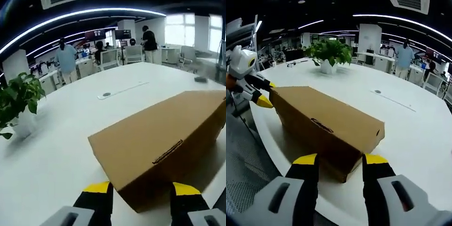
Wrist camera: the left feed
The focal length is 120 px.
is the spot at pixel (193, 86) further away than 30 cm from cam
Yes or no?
Yes.
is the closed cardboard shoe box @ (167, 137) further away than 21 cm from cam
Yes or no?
No.
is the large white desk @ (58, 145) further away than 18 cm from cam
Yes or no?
Yes.
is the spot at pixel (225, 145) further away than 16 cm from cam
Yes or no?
Yes.
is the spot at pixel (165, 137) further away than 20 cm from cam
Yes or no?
No.
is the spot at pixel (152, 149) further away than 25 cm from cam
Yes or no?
No.
